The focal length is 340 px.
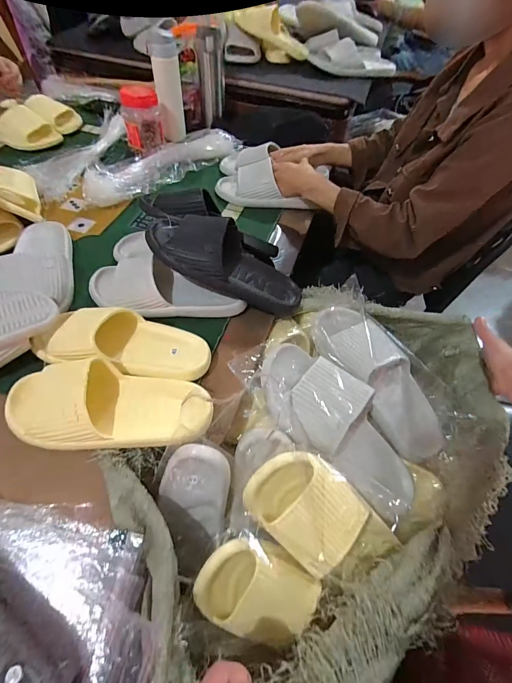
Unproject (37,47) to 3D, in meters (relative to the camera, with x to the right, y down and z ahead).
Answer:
(-0.889, -1.192, 1.393)

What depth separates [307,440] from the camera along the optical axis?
45.7 cm

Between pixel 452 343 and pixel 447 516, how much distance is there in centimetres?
30.5

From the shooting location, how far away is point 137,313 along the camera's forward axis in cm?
53.5

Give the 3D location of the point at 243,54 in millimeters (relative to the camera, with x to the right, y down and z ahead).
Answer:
(-40, -887, 1059)

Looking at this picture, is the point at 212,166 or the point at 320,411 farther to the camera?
the point at 212,166

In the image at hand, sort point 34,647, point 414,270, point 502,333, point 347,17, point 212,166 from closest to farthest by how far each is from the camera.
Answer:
point 34,647 < point 414,270 < point 212,166 < point 347,17 < point 502,333

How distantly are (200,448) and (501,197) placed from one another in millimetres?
698

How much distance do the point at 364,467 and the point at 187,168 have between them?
2.539ft

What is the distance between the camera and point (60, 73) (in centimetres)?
108.1

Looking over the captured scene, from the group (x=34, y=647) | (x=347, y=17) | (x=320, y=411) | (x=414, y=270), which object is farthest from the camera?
(x=347, y=17)

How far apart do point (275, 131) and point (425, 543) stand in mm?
951

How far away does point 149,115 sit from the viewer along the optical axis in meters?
0.840

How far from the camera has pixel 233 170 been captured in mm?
857

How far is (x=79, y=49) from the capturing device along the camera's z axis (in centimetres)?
107.2

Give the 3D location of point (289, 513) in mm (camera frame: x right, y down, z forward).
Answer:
(38, 196, 391)

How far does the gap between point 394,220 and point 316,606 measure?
610mm

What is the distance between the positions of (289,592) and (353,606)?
0.072 m

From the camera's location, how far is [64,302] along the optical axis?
0.558 meters

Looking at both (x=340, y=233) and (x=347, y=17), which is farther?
(x=347, y=17)

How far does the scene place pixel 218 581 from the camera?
1.264 ft

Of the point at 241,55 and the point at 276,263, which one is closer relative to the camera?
the point at 276,263

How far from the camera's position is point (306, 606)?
0.383m
